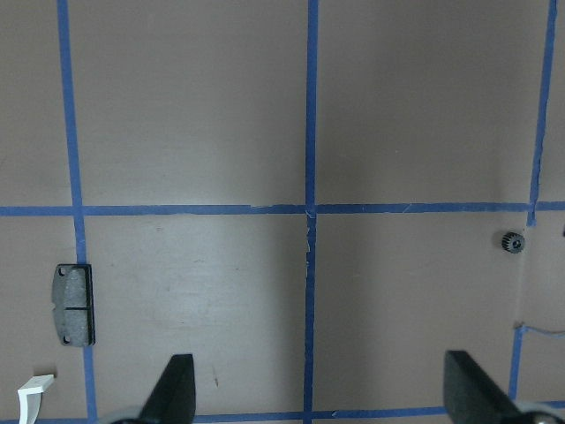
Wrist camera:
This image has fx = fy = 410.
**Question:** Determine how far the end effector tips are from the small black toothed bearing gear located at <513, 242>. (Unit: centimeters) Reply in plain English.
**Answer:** The gap is 37.2 cm.

